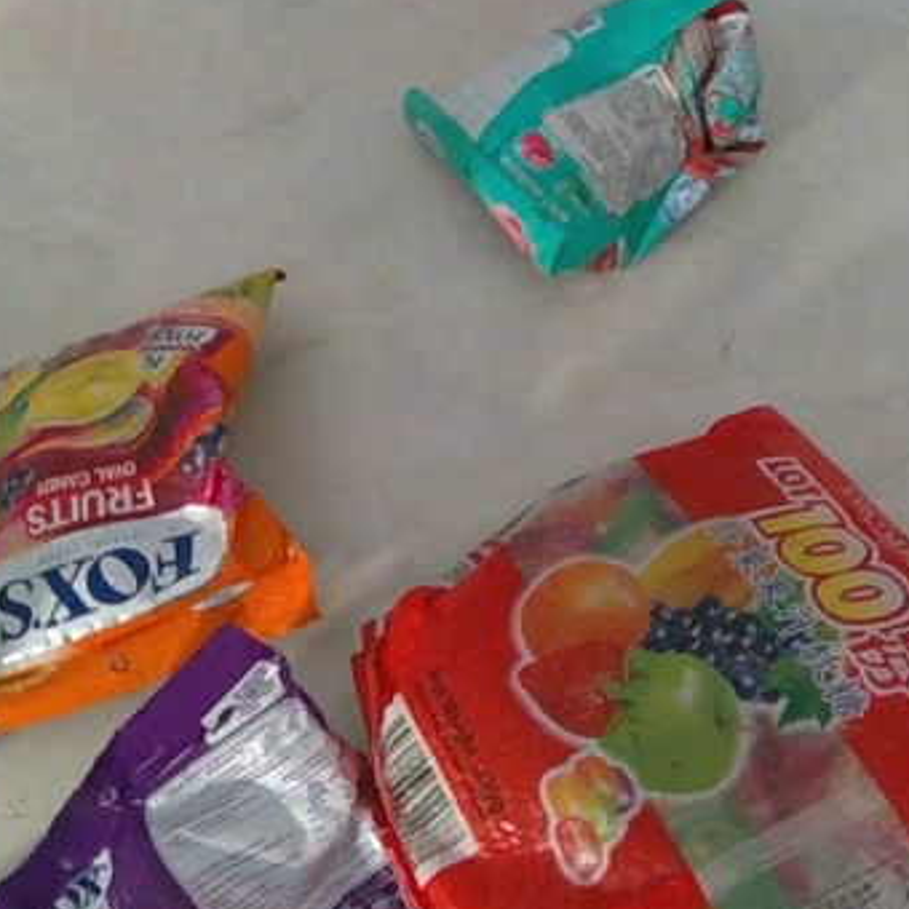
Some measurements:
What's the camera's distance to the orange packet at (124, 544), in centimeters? It's about 35.2 cm away.
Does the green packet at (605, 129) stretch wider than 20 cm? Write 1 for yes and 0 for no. 0
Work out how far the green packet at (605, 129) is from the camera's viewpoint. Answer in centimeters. Approximately 40.4 cm.
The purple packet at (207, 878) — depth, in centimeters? It's roughly 29.5 cm from the lens.
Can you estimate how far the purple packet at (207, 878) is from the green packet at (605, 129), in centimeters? Roughly 29.0 cm in a straight line.
